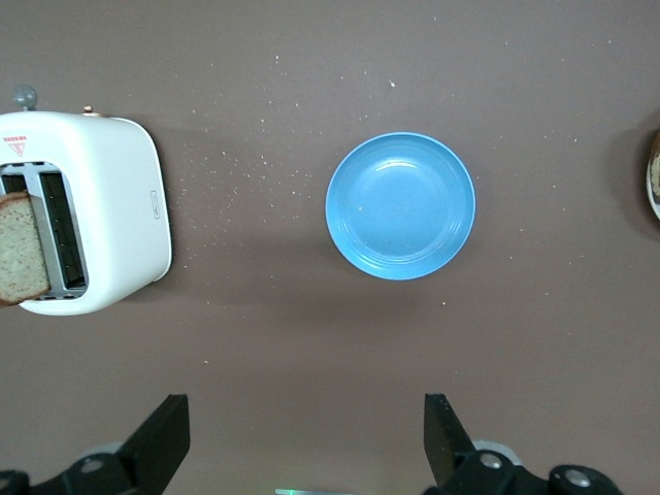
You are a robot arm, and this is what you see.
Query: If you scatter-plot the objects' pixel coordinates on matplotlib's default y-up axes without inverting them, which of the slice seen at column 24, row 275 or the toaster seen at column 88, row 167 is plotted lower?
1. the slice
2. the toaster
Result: 2. the toaster
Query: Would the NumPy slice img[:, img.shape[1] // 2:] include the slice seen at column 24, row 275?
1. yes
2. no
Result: 2. no
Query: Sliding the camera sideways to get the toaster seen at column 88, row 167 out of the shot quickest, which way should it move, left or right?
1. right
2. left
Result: 1. right
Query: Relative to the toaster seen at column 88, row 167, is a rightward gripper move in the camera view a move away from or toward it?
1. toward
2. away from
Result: 2. away from
